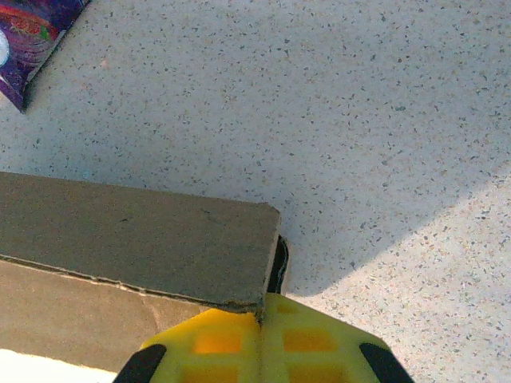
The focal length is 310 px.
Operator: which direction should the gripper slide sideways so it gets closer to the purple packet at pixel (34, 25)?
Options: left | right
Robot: left
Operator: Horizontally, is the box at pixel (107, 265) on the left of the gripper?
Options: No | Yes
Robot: Yes
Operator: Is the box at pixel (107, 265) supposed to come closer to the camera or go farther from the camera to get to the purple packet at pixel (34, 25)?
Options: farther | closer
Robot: farther
